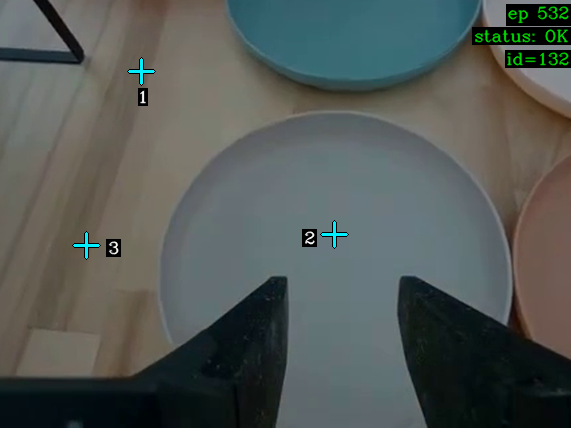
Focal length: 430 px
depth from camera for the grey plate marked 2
251 mm
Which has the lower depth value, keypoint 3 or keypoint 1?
Keypoint 3
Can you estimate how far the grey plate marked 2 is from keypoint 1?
191 mm
